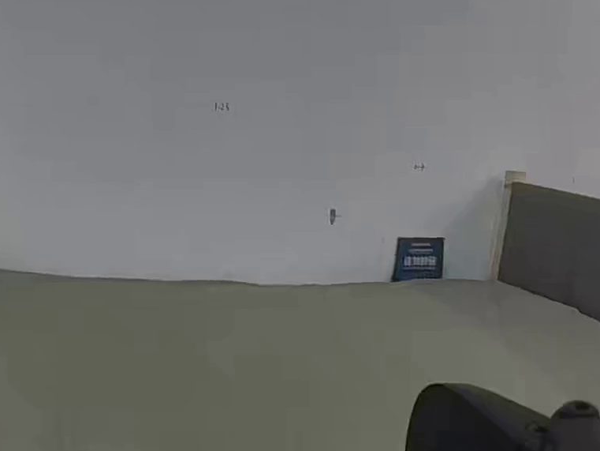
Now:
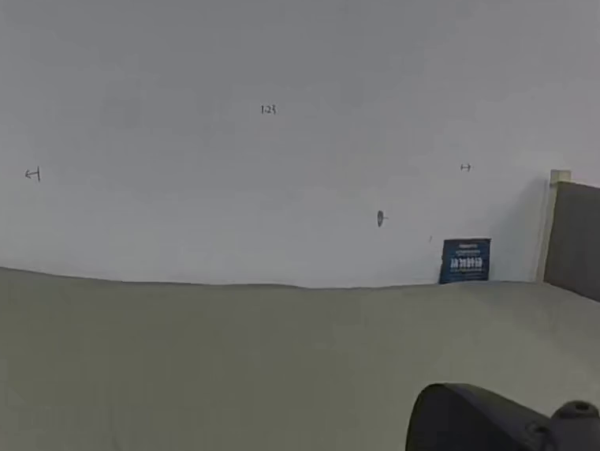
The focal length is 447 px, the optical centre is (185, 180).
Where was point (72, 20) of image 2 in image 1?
[29, 15]
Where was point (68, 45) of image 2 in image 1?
[25, 40]
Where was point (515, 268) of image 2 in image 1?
[468, 266]
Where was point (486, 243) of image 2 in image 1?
[439, 242]
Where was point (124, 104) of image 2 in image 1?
[79, 100]
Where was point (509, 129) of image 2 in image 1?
[464, 130]
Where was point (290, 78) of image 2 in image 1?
[244, 76]
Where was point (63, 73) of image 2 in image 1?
[19, 67]
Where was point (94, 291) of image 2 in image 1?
[45, 286]
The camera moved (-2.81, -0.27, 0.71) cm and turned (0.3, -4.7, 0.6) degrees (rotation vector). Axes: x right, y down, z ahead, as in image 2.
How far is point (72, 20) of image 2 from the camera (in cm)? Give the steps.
Same point in image 1: (29, 15)
Lens distortion: too large to triangulate
Depth ≈ 117.2 cm
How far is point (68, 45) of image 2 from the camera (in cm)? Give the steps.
Same point in image 1: (25, 40)
Lens distortion: too large to triangulate
Depth ≈ 118.0 cm
